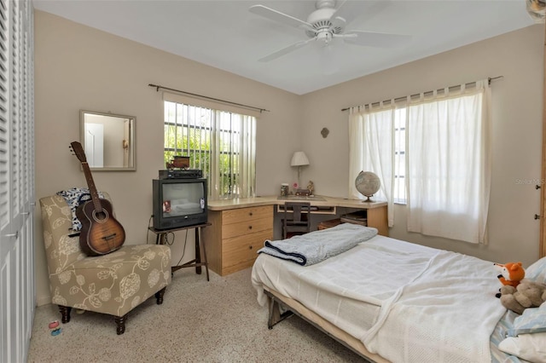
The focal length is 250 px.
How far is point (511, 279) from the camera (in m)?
1.340
